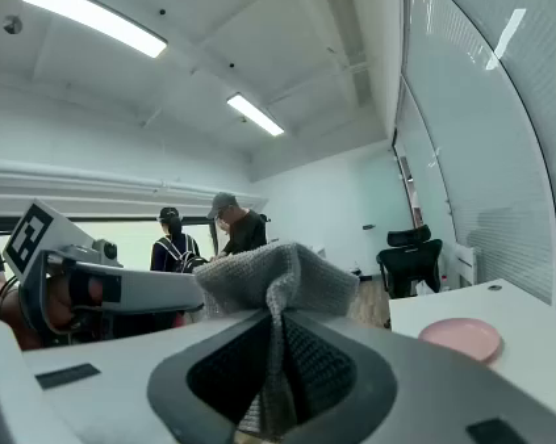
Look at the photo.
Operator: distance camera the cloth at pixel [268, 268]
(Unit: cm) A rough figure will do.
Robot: 11 centimeters
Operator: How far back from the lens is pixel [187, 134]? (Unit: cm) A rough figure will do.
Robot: 285 centimeters
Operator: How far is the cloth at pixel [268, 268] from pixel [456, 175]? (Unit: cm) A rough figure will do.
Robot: 152 centimeters
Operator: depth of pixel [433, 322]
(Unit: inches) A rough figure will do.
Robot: 23 inches
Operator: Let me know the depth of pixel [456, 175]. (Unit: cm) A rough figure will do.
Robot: 103 centimeters
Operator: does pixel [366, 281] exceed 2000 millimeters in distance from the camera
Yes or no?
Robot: yes
